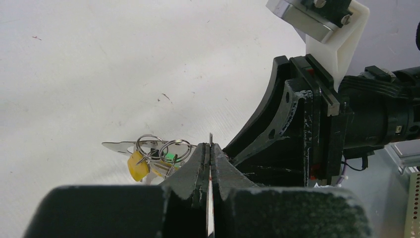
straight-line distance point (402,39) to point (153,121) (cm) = 64.7
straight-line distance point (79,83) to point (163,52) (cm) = 16.5
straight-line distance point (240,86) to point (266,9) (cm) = 32.1
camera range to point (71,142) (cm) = 30.8
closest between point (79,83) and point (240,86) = point (79,83)
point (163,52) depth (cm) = 43.1
